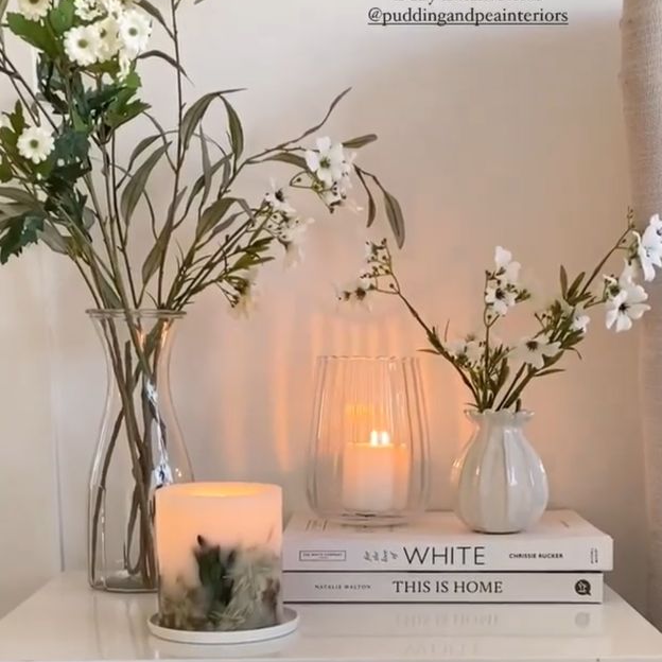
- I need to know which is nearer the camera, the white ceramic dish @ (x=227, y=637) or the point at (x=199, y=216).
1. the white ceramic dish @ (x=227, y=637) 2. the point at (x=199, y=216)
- 1
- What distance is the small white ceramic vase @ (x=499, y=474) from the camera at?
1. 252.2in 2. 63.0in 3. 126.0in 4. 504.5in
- 2
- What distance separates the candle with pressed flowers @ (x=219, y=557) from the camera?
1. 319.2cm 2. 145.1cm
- 2
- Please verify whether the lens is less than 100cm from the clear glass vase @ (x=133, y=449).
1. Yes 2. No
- 2
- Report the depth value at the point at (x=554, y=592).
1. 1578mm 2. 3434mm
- 1
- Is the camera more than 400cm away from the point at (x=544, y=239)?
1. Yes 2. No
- 2
